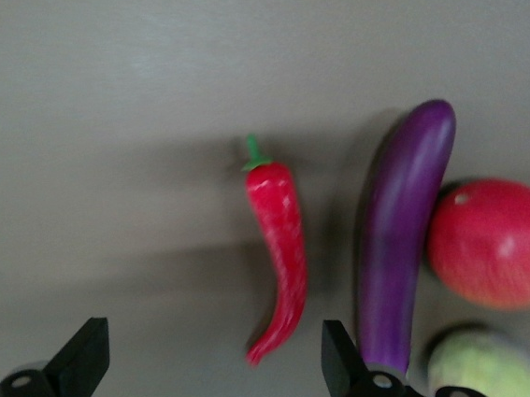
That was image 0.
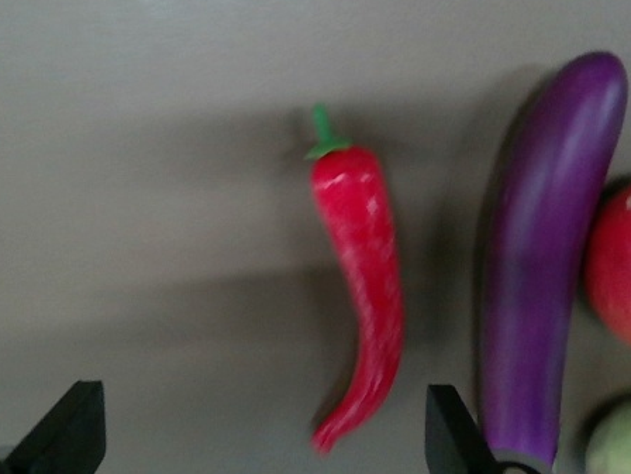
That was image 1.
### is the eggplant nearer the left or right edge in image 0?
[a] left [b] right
b

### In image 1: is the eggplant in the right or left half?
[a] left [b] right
b

